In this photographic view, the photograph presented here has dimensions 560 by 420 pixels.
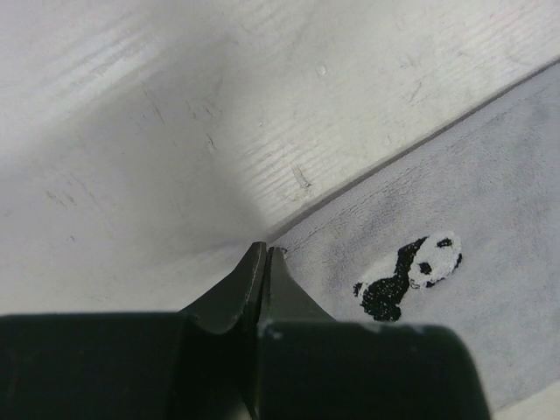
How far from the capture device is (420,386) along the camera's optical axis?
1.14 inches

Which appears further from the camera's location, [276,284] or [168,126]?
[168,126]

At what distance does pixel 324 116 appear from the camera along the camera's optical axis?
5.47 inches

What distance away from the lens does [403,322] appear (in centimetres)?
18.9

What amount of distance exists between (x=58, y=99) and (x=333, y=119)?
0.331 ft

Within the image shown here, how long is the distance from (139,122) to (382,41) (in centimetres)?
9.7

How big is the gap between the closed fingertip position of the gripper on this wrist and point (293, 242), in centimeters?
1.8

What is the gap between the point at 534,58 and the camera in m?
0.15

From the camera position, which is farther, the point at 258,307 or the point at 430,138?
the point at 430,138

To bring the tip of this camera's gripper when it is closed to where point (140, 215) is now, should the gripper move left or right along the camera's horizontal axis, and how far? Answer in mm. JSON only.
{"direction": "left", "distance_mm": 52}

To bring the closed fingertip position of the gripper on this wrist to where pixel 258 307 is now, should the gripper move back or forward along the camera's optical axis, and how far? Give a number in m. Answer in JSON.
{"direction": "back", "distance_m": 0.066}

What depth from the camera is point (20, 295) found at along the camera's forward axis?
0.476 feet

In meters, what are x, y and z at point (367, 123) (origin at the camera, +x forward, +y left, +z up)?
(0.144, -0.037, 0.038)

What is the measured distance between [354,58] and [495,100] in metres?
0.07

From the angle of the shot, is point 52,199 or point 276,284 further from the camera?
point 52,199

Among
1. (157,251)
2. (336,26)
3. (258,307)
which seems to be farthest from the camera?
(157,251)

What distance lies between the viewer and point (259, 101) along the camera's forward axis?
0.13 meters

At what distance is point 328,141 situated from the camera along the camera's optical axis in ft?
0.47

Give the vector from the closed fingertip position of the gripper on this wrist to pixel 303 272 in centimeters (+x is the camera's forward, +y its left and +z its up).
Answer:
(1.9, -1.7, -1.1)

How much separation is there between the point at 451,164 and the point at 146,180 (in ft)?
0.45

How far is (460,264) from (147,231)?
6.31 inches

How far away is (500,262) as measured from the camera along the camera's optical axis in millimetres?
191

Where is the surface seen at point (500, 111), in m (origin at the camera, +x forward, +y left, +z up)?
(0.155, -0.101, 0.047)

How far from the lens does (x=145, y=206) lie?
14.0cm

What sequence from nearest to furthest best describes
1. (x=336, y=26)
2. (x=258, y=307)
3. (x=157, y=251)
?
(x=258, y=307) < (x=336, y=26) < (x=157, y=251)

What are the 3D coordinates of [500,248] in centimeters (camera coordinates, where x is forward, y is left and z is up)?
(18.6, -12.2, -1.9)

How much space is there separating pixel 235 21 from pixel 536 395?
13.72 inches
